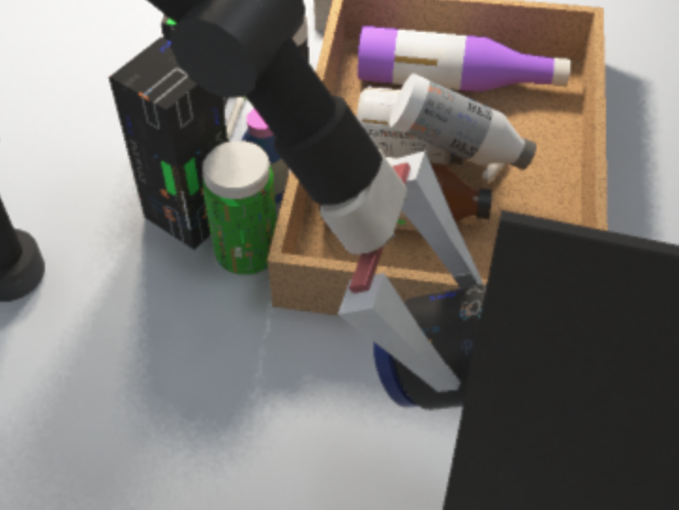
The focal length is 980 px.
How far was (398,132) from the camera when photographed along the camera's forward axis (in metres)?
0.995

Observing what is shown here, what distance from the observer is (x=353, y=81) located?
1.123 meters

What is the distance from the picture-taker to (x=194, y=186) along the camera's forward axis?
3.018 feet

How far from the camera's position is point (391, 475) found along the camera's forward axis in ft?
2.754

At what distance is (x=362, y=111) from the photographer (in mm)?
997

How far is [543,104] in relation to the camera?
1099 mm

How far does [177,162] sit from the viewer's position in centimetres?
87.5

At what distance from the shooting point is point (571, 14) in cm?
108.9

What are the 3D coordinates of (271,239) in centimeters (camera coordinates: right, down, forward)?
(-6.6, -1.5, 93.5)

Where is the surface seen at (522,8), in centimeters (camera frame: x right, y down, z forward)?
(20.5, -27.6, 109.3)

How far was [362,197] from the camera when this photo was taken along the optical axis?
22.78 inches

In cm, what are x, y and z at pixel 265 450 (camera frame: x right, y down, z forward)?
(-6.4, 17.0, 85.3)
